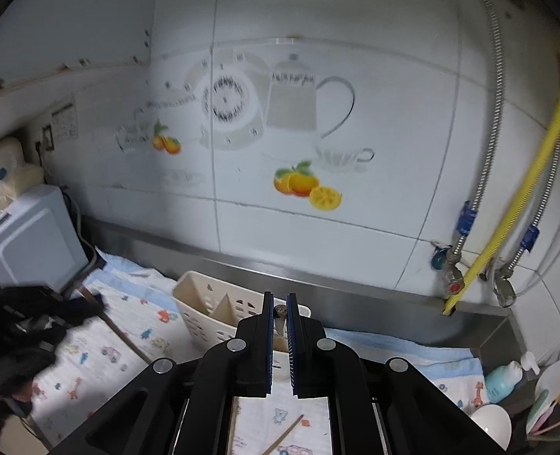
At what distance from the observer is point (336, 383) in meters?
0.060

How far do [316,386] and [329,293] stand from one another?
33.3cm

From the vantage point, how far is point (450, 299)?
13.22 inches

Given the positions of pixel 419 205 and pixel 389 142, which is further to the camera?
pixel 419 205

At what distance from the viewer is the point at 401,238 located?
326 millimetres

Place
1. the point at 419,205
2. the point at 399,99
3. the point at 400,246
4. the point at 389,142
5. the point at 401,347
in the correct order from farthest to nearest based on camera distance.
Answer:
the point at 401,347
the point at 400,246
the point at 419,205
the point at 389,142
the point at 399,99

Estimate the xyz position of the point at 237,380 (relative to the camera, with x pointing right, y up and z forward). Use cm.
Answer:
(-1.4, -4.9, 6.4)

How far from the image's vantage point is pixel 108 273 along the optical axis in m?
0.498

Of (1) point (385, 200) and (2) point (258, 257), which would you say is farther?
(2) point (258, 257)

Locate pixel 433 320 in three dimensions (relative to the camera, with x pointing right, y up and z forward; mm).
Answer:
(295, -173, 356)

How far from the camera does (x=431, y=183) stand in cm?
27.2

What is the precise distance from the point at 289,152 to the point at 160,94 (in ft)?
0.772

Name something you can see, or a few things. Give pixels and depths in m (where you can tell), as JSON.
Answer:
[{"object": "steel backsplash", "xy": [354, 298], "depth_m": 0.376}, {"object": "yellow hose", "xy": [527, 179]}, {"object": "white appliance", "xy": [32, 240]}, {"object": "holder", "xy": [208, 305]}]

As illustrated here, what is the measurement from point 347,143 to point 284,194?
4.63 inches

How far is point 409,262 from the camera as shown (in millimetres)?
340

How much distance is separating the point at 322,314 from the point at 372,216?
0.204m

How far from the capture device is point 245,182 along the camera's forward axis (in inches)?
13.82

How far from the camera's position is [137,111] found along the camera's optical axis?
32.8 centimetres
